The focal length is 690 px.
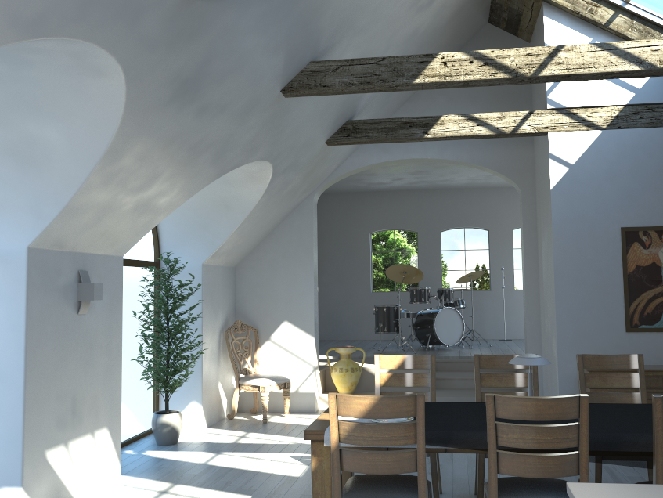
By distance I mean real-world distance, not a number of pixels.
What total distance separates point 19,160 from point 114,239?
117cm

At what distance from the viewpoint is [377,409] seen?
3.29 metres

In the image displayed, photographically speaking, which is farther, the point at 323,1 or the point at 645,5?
the point at 645,5

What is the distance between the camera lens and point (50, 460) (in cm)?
482

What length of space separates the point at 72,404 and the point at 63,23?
9.68 feet

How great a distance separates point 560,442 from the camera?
10.4 ft

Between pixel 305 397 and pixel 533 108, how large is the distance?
14.7 ft

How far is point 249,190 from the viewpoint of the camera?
24.1 feet

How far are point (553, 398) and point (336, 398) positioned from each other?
101 centimetres

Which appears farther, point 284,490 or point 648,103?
point 648,103

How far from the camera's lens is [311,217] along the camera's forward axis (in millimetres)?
8768

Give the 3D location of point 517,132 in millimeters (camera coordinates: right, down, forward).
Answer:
(1943, -1212, 7155)

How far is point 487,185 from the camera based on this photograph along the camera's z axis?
1324cm

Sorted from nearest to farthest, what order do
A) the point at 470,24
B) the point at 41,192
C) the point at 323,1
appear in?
the point at 41,192
the point at 323,1
the point at 470,24

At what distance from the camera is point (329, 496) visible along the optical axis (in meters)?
3.84

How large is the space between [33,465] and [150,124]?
7.72 ft

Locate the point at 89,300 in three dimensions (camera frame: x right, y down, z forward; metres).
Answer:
(-1.78, 0.38, 5.17)

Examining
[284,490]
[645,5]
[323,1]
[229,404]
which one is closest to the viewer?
[323,1]

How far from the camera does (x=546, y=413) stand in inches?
124

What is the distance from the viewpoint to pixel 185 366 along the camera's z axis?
22.7 ft

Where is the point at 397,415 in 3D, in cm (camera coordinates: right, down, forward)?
(31, 78, 329)

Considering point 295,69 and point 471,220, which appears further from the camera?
point 471,220

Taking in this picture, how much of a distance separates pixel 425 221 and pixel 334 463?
34.6ft
